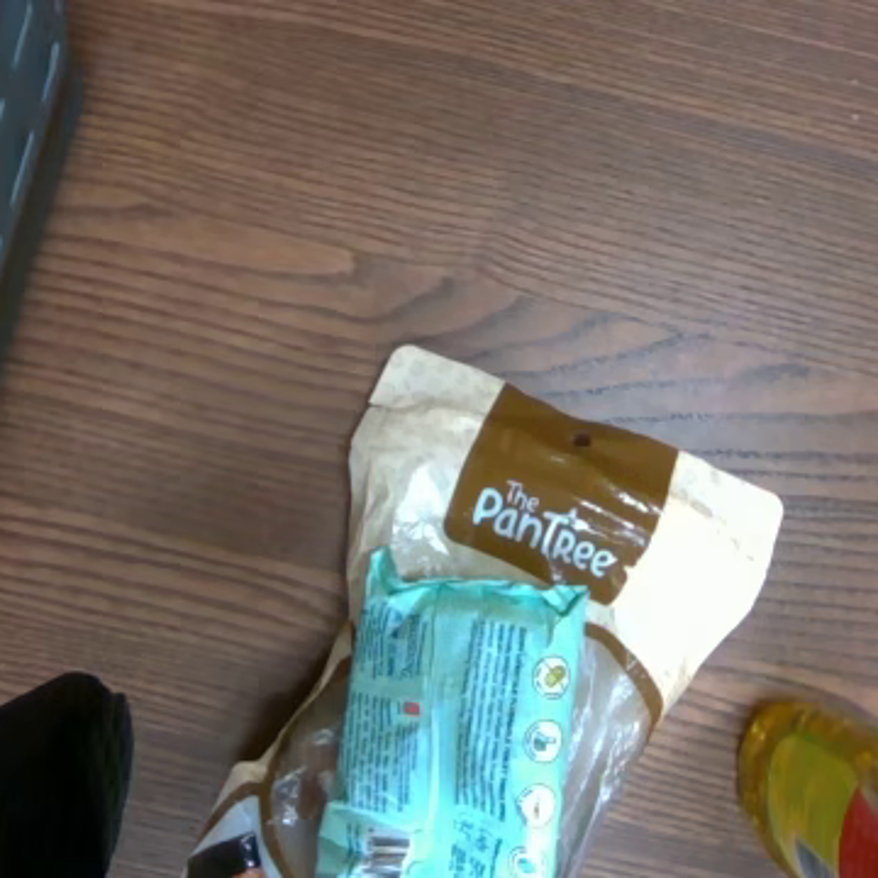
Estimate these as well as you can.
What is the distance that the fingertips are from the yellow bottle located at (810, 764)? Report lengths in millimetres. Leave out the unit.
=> 211
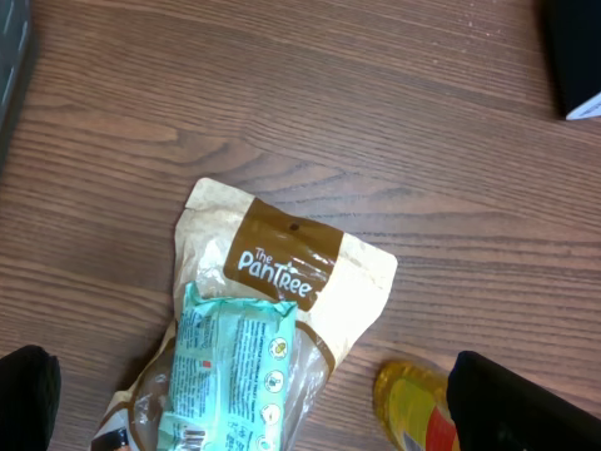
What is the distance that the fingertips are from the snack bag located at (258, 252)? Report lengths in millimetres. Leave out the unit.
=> 177
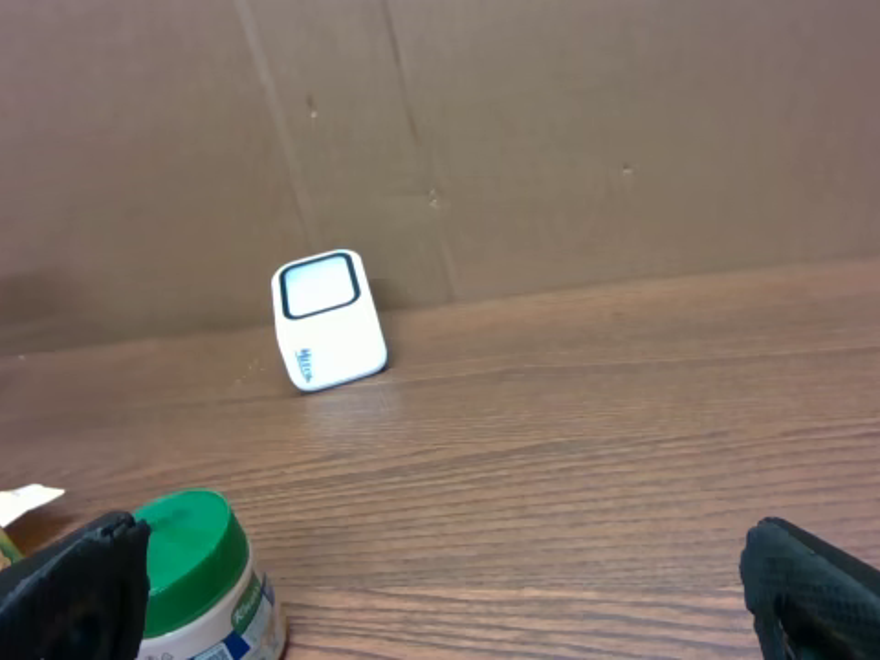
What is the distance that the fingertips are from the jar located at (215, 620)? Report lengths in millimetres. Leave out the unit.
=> 213
